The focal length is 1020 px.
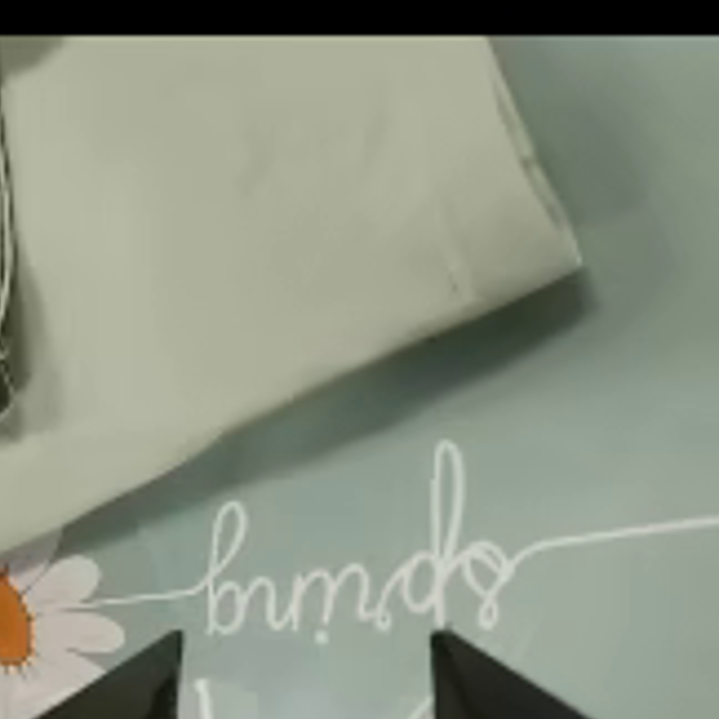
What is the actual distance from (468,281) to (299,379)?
4.8 cm

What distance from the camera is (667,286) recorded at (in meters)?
0.20

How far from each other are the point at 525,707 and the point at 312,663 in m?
0.13

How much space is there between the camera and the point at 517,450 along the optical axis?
231 mm

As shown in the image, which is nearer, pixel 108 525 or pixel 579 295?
pixel 579 295

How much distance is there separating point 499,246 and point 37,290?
12.9cm

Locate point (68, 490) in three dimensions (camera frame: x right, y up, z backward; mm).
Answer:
(-83, -37, -284)

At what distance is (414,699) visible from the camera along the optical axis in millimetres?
263

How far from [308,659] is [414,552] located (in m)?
0.05

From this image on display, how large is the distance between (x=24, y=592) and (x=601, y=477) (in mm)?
208

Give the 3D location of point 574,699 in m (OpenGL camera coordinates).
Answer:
(0.052, -0.081, -0.240)

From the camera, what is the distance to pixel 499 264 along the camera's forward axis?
7.94 inches

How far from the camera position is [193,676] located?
302mm

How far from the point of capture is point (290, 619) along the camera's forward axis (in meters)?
0.28

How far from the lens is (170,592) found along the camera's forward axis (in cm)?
30.0

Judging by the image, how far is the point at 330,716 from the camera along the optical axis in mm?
279

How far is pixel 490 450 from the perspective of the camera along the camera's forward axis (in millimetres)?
234

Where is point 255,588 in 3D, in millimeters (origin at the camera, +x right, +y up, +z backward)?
(-29, -65, -282)

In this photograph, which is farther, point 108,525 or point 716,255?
point 108,525

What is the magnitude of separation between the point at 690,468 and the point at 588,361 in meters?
0.03

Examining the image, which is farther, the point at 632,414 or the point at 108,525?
the point at 108,525
